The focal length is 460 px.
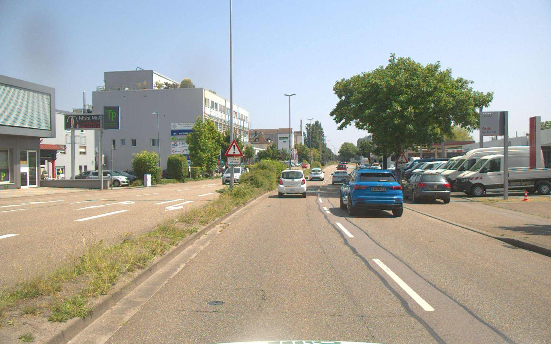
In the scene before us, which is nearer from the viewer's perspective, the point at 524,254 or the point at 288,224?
the point at 524,254

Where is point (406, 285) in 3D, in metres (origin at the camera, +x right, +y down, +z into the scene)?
(1.74, 1.52, 6.37)

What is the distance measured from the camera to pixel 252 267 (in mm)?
7304

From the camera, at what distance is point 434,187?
2224 centimetres

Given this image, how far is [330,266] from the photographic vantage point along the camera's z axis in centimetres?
749

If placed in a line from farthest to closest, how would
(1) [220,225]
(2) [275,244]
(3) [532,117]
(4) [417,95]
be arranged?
(3) [532,117] > (4) [417,95] > (1) [220,225] > (2) [275,244]

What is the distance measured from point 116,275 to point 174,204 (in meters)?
13.0

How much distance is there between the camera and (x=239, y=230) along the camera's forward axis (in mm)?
11990

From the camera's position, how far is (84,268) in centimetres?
583

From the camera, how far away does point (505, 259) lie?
8.28 meters

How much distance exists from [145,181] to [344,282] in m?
37.6

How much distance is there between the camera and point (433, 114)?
29460mm

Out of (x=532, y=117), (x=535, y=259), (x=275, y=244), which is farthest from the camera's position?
(x=532, y=117)

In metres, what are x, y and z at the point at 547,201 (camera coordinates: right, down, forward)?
(13.02, 1.51, 22.58)

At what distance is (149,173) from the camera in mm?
43276

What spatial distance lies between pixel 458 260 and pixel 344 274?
2535 millimetres

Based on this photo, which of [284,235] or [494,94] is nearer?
[284,235]

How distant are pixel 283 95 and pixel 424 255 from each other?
167 ft

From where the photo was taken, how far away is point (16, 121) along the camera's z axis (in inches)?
1270

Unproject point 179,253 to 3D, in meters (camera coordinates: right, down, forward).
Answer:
(-1.84, 1.46, 8.47)

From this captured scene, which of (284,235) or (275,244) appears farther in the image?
(284,235)

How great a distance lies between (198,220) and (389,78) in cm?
1846

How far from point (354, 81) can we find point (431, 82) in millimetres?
9953
